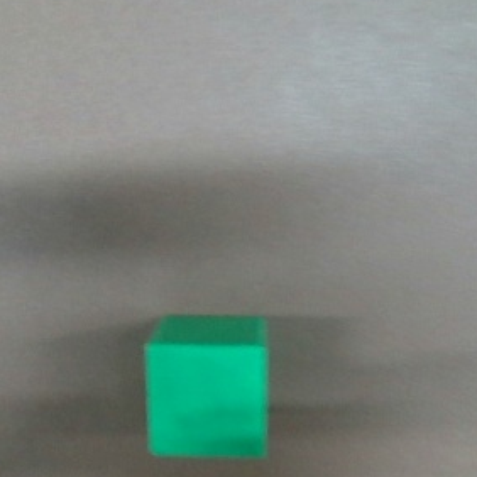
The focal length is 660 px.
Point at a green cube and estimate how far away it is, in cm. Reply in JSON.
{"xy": [205, 359], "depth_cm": 19.4}
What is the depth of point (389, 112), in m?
0.206
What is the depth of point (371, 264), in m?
0.216
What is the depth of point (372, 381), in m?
0.224
